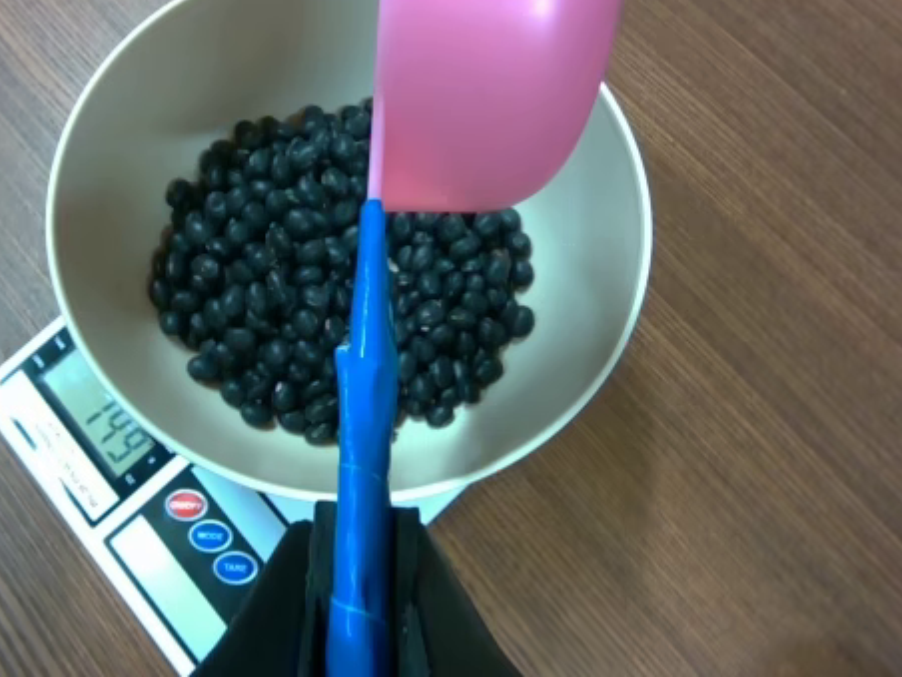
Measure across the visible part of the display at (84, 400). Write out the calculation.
Actual size ≈ 4.9 cm
Edge pixels: (56, 366), (135, 461)
Size in pixels = √((135 − 56)² + (461 − 366)²) = 124 px
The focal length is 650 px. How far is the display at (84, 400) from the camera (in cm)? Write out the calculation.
Distance = focal length × actual size ÷ size in pixels = 650 × 4.9 ÷ 124 = 25.7 cm
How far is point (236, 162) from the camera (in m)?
0.23
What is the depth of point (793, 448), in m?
0.27
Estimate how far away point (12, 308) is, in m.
0.27
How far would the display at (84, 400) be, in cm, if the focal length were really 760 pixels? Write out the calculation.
Distance = focal length × actual size ÷ size in pixels = 760 × 4.9 ÷ 124 = 30.0 cm
